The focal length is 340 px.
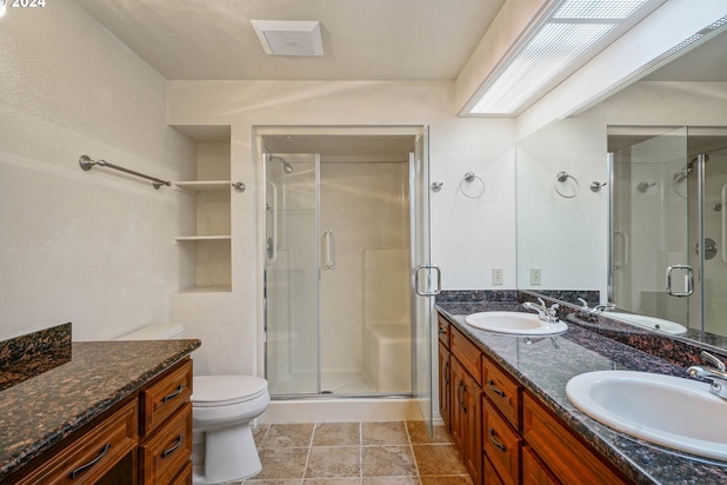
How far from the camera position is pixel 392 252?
328cm

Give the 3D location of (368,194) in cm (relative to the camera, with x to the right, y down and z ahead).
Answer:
(5, -47, 333)

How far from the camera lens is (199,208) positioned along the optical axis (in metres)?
2.77

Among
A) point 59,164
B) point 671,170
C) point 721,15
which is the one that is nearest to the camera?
point 721,15

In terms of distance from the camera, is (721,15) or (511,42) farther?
(511,42)

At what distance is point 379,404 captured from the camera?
98.4 inches

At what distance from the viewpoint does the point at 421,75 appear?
232 cm

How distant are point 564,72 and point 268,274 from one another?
2.29 metres

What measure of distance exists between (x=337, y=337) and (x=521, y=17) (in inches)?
111

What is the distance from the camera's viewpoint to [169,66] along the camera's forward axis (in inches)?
86.7

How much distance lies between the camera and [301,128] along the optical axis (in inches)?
96.1

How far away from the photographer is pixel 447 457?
80.5 inches

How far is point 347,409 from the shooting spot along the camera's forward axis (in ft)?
8.18

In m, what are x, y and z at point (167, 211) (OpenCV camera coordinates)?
(-1.36, -0.22, 2.35)

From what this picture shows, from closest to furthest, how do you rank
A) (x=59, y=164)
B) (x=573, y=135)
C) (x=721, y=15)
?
(x=721, y=15) → (x=59, y=164) → (x=573, y=135)

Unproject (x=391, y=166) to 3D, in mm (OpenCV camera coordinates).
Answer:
(276, -752, 3324)

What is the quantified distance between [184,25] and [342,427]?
2.67m

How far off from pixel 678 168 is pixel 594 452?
1.11m

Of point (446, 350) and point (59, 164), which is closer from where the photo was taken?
point (59, 164)

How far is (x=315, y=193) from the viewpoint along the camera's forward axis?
2.79 meters

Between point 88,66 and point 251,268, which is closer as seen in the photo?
point 88,66

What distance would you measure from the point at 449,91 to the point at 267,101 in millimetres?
1301

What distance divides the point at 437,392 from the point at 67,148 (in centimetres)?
254
